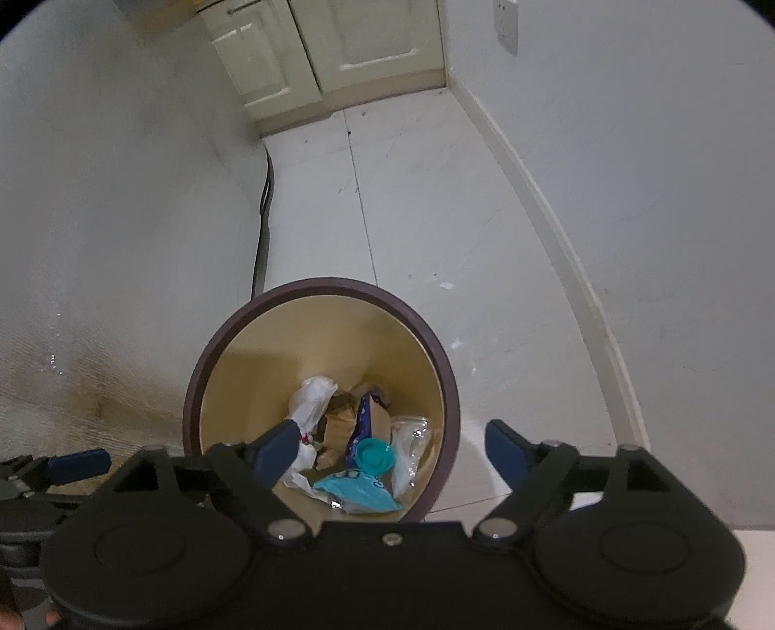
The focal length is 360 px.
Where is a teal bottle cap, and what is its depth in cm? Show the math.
Position in the image: (375, 458)
Endpoints: (355, 450), (394, 464)
Size in the image = sqrt((394 - 355)**2 + (464 - 450)**2) = 41 px
Physical size ~ 5.3 cm
Depth = focal length * physical size / size in the image = 360 * 5.3 / 41 = 46.5 cm
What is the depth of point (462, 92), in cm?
75.5
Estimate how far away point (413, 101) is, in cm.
83.8
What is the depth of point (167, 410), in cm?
35.9
